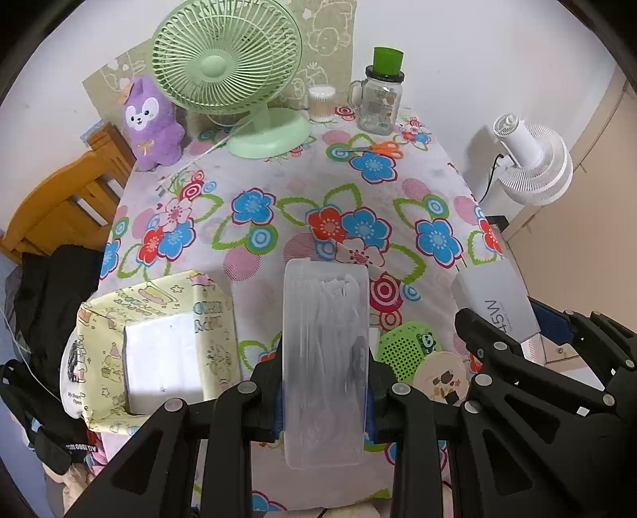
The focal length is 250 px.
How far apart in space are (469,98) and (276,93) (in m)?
0.577

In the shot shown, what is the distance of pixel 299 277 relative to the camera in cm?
8.8

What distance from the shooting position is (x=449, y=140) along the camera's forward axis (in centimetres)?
61.7

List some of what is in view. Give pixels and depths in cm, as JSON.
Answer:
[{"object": "yellow fabric bin", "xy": [159, 343], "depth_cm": 27.3}, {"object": "charger", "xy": [494, 295], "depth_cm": 12.1}, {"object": "flowered tablecloth", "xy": [303, 191], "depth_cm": 37.2}, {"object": "translucent plastic box", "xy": [325, 339], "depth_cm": 8.5}]

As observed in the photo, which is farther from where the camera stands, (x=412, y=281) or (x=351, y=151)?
(x=351, y=151)

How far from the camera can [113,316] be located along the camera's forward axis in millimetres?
238

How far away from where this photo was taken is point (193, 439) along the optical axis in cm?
6.1

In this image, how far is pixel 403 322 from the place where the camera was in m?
0.291

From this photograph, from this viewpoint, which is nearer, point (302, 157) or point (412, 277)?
point (412, 277)

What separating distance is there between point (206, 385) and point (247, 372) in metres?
0.097

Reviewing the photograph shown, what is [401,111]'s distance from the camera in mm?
481

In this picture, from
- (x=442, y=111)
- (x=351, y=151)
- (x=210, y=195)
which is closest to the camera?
(x=210, y=195)

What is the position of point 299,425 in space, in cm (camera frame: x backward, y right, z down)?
(-7.8, -0.8, 5.4)

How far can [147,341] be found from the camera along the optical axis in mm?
273

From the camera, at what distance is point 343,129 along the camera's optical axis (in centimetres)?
43.9

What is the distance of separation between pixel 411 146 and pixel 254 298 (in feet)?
1.368

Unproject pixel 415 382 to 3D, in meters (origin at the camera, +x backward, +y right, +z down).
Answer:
(-0.248, 0.108, 0.120)

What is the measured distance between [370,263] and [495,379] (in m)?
0.251
